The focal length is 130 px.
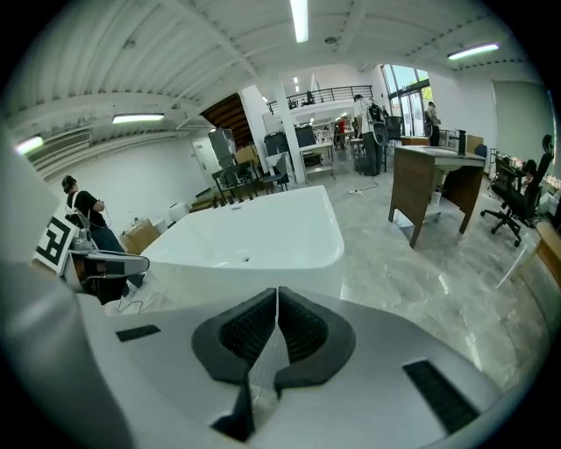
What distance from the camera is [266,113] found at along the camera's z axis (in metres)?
3.61

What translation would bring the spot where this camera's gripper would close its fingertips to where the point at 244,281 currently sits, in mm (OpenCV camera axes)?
(-124, 182, 373)

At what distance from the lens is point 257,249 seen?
3.732ft

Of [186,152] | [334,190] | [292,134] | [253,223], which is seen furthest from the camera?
[186,152]

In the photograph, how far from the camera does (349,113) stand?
3.52m

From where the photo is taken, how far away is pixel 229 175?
129.00 inches

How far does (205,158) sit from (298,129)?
357.9 cm

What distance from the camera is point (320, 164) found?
3.21 metres

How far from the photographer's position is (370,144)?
2.07 m

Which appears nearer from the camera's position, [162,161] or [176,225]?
[176,225]

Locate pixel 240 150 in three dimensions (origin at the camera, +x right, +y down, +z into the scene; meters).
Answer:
(-0.964, -1.801, 3.054)

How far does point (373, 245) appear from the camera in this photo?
1.01 meters

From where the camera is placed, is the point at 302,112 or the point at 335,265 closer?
the point at 335,265

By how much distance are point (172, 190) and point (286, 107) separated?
3.73 meters

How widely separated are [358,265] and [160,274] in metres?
1.49

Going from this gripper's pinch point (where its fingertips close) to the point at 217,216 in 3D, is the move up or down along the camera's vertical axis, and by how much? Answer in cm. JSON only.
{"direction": "up", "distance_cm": 10.1}

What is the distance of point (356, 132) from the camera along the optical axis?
10.365ft

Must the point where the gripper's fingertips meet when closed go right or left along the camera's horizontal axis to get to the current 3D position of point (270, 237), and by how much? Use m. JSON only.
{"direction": "left", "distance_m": 0.061}

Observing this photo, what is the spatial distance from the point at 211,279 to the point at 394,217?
5.791 feet

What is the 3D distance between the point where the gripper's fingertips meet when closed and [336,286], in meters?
0.43

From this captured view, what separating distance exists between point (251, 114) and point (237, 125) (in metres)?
0.87

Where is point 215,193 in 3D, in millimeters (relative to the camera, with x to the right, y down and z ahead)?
(-1988, -881, 3872)

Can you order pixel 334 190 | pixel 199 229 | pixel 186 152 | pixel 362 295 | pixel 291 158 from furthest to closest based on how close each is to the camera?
1. pixel 186 152
2. pixel 291 158
3. pixel 334 190
4. pixel 199 229
5. pixel 362 295

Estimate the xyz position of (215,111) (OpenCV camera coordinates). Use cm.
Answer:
(-185.5, -320.6, 299.3)

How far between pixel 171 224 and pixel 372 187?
4844mm

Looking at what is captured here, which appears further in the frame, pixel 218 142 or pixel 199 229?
pixel 218 142

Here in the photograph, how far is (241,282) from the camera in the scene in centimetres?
49.1
